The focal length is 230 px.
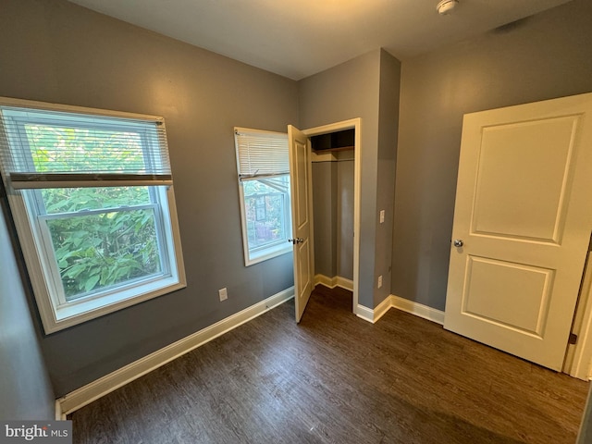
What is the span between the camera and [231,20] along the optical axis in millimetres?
1581

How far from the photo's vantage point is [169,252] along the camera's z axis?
6.34ft

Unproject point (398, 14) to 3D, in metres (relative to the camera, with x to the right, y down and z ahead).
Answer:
(0.68, -1.38, 1.56)

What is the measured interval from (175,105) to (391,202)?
2.14 metres

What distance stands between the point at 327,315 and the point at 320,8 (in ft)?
8.55

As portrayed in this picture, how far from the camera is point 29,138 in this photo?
1.31 meters

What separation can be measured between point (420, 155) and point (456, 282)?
1.21m

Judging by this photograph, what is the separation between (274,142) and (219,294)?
1634 mm

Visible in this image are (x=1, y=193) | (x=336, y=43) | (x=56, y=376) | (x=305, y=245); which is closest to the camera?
(x=1, y=193)

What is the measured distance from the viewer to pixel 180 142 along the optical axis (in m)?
1.84

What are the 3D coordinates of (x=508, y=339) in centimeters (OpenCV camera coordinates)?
(174, 97, 192)

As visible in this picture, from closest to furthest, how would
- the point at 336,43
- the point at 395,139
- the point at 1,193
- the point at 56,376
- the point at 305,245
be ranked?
the point at 1,193 < the point at 56,376 < the point at 336,43 < the point at 395,139 < the point at 305,245

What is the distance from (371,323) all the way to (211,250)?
174 centimetres

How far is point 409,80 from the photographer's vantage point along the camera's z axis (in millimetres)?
2197

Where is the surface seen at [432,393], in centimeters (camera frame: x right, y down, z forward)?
(94, 118, 161)

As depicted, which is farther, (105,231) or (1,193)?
(105,231)

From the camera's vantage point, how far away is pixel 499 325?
1.95 metres

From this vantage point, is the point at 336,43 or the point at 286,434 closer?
the point at 286,434

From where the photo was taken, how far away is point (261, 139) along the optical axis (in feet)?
7.78

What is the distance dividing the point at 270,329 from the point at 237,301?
0.44 meters

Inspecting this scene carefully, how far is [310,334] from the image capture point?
7.41ft

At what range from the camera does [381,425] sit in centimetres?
141
